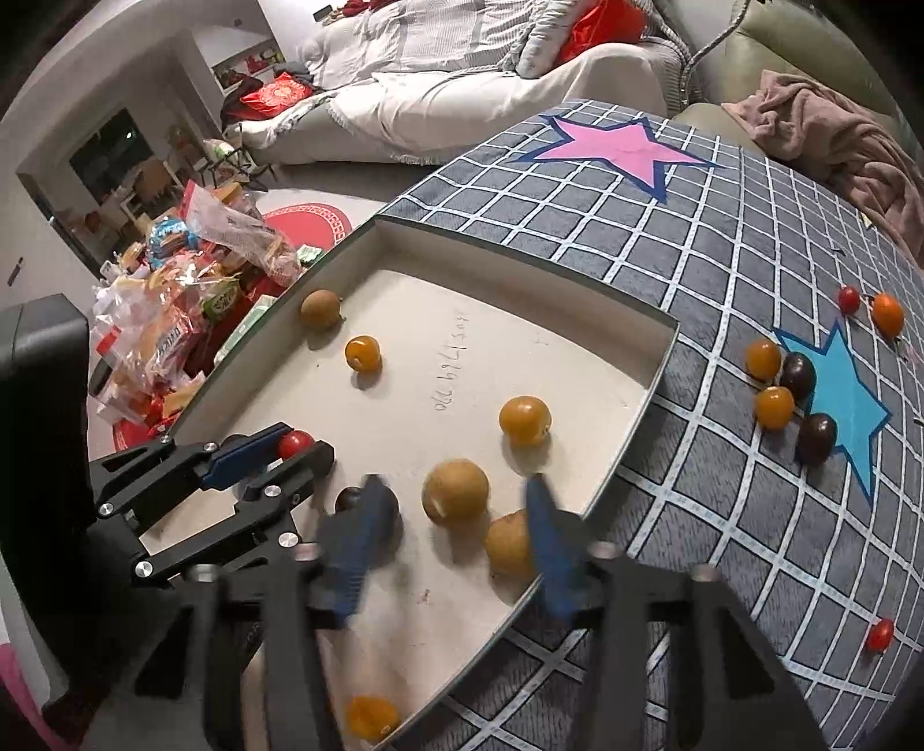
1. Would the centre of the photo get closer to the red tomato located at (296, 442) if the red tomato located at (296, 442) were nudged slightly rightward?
yes
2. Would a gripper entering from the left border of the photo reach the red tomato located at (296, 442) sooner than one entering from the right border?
yes
